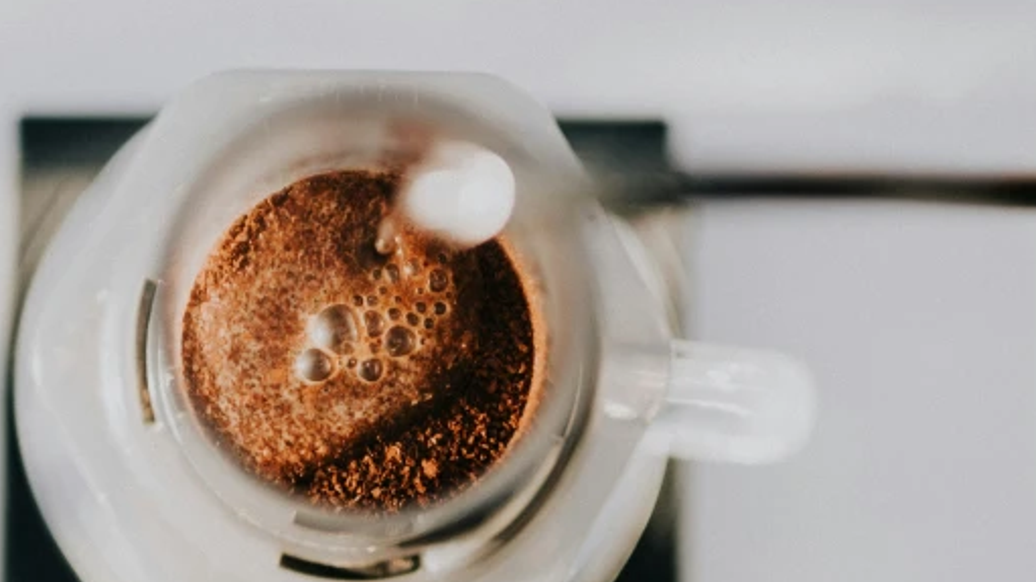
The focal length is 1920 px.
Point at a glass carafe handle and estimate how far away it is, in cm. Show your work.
Position in the image: (734, 404)
Endpoints: (659, 410), (814, 404)
Size in the image = √((814 − 659)² + (410 − 404)²) = 155 px
Physical size ≈ 2.9 cm
Depth = focal length × physical size / size in the image = 1920 × 2.9 / 155 = 35.9 cm
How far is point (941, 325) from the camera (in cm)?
36.4
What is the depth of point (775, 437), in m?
0.360
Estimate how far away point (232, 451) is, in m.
0.348
